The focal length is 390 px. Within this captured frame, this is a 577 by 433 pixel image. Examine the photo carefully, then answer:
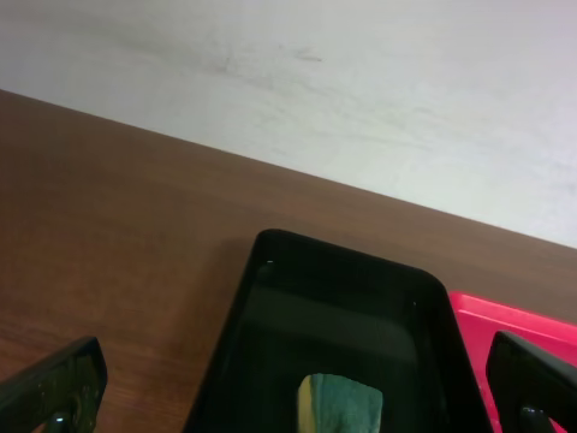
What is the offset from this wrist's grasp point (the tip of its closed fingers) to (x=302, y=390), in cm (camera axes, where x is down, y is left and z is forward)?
(8.3, -0.8, 16.6)

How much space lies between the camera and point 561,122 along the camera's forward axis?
0.552 metres

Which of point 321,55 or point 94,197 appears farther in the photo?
point 321,55

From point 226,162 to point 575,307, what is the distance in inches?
20.15

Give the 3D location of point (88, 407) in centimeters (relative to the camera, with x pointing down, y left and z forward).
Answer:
(4.3, 4.5, 8.9)

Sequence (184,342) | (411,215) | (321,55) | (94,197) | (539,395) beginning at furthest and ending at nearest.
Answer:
(411,215) > (321,55) > (94,197) > (184,342) > (539,395)

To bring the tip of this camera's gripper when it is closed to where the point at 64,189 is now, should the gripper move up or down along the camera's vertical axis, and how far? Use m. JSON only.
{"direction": "up", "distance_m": 0.064}

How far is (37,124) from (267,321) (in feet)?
1.469

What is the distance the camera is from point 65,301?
1.000ft

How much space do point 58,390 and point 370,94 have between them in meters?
0.555

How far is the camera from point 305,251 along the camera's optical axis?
38.9cm

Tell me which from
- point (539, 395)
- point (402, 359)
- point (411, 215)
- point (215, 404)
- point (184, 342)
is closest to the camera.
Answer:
point (539, 395)

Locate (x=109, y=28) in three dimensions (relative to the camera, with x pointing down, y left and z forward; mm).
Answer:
(-267, 253, 557)

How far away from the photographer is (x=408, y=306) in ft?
1.281

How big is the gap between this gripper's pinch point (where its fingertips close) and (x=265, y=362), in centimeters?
21.8

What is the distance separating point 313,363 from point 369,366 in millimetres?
49

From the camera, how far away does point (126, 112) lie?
61.5 centimetres

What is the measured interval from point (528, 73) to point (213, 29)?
441 millimetres

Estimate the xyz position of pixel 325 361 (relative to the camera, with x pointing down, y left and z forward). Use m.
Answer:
(0.117, -0.030, 0.313)

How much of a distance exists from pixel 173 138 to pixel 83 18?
0.202 metres

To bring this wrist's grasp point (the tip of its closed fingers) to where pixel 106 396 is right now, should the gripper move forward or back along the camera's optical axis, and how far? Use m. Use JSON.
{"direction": "forward", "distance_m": 0.154}

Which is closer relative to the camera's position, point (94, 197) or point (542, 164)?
point (94, 197)

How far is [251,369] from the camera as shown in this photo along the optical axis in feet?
0.951

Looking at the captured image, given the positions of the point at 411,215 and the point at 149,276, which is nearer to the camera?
the point at 149,276

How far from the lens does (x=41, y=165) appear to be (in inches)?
18.11

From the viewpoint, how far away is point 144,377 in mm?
267

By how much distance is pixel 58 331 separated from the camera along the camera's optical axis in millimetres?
280
